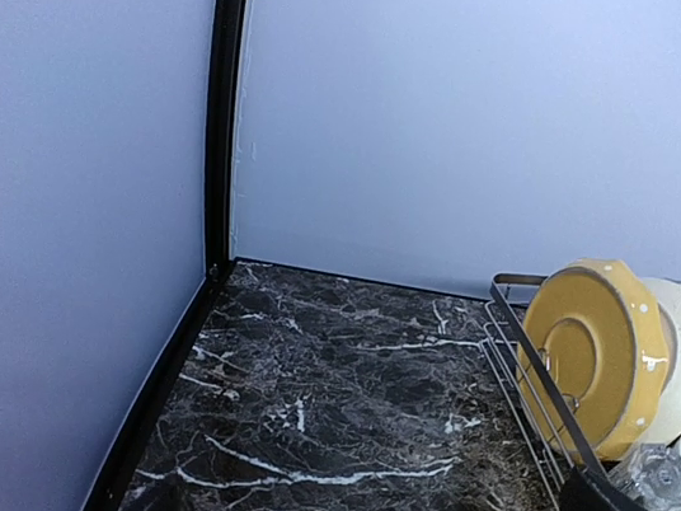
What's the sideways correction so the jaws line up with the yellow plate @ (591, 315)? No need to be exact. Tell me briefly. Should be 19 centimeters to the right.
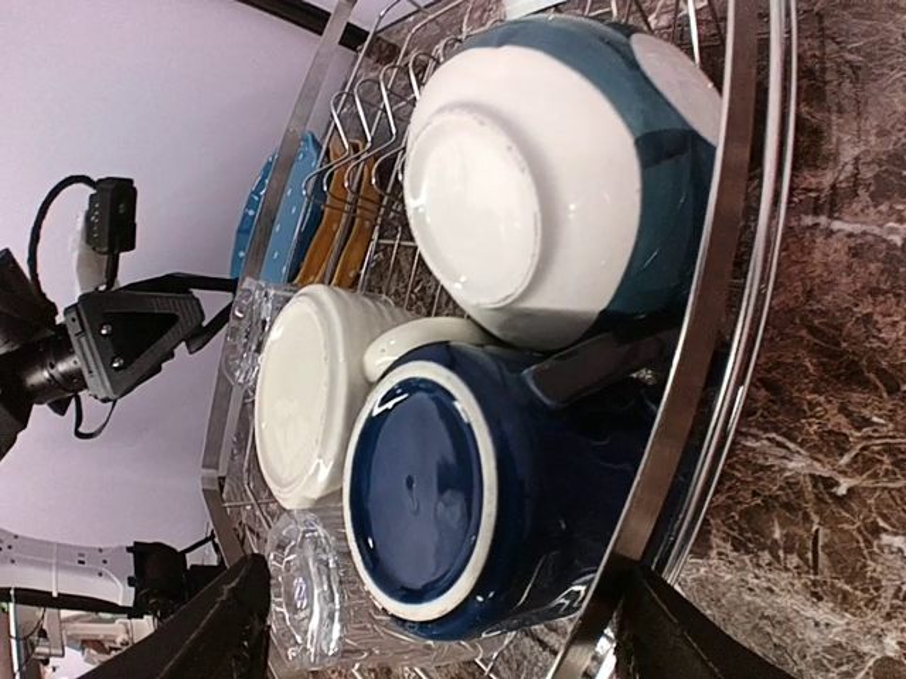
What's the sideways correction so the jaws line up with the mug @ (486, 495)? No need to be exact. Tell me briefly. Should be 1 centimeter to the right.
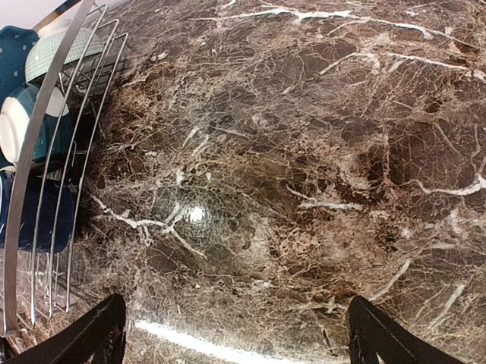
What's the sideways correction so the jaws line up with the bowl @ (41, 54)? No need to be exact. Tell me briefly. Should be 21 centimeters to the left.
